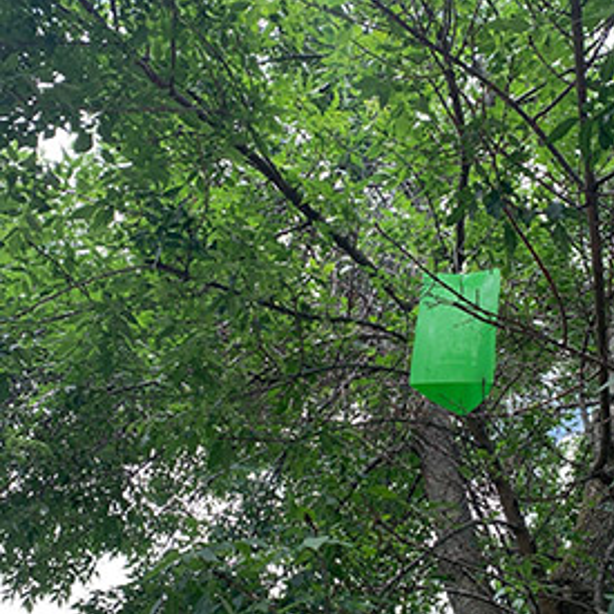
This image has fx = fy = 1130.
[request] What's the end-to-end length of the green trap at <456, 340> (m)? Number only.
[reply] 0.57
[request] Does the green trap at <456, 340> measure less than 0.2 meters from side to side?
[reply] no
